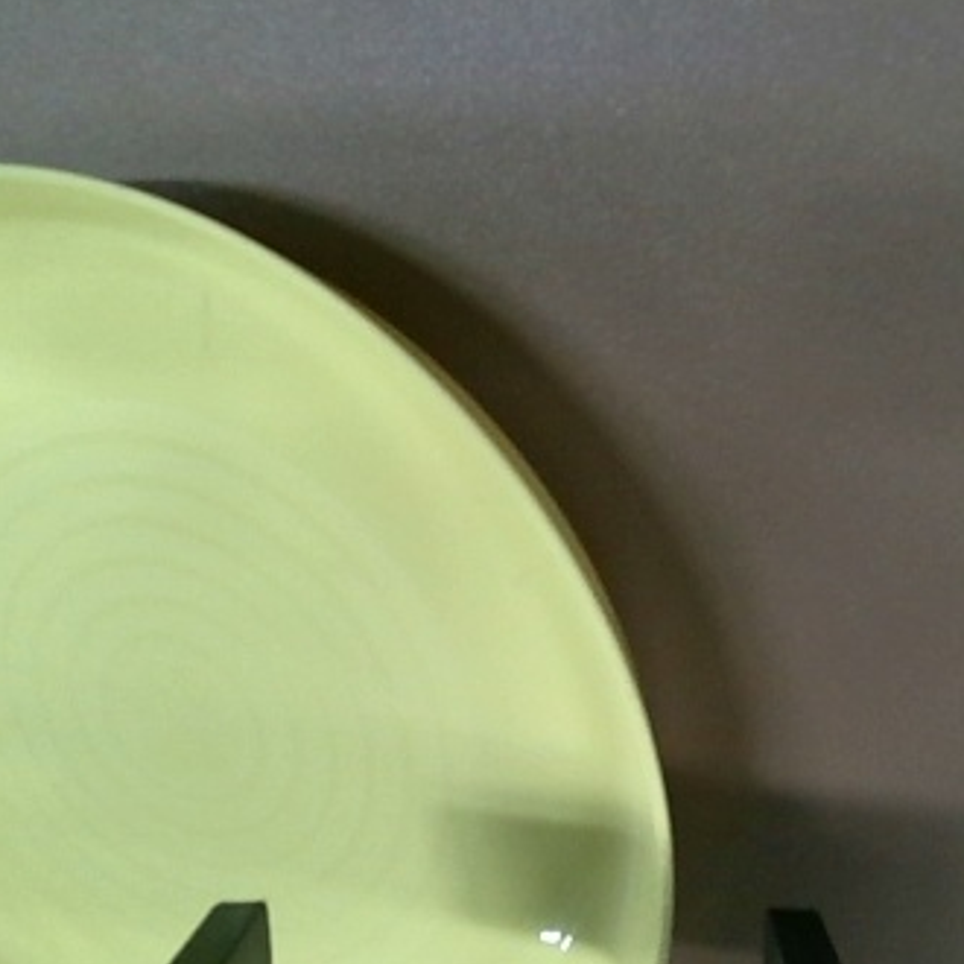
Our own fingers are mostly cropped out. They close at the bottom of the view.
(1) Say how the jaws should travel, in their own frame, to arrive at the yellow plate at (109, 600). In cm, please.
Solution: Travel 6.8 cm left, 4.9 cm up and 2.3 cm forward.
